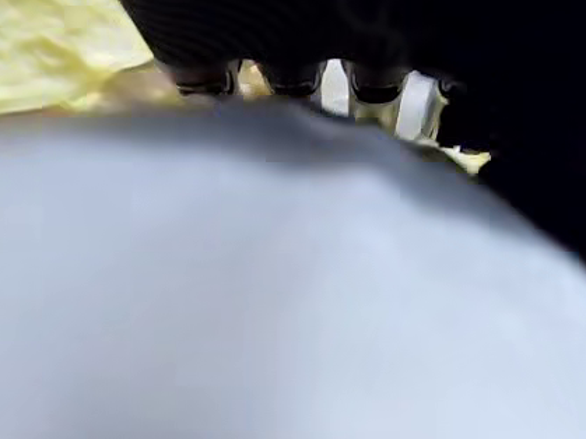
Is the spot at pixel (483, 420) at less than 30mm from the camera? no
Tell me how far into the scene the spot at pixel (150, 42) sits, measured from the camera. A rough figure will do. Looks like 100mm.
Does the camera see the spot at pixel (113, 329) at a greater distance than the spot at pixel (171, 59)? no
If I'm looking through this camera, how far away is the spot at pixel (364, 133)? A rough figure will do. 109mm from the camera.
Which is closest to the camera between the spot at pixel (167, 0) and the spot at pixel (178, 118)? The spot at pixel (167, 0) is closer.
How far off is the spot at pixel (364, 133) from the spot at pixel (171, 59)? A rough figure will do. Straight line: 50mm.
